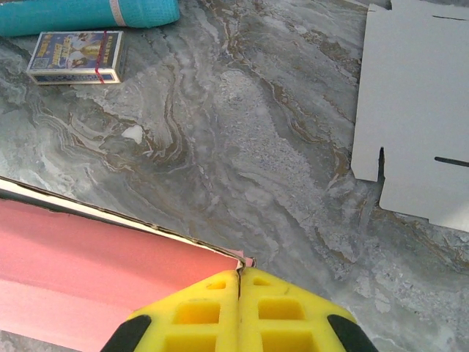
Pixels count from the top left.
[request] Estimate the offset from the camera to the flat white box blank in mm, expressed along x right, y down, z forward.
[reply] (182, -66, 283)
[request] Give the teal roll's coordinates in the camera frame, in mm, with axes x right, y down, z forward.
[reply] (-160, -177, 308)
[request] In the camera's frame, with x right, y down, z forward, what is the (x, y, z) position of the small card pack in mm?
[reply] (-167, -122, 292)
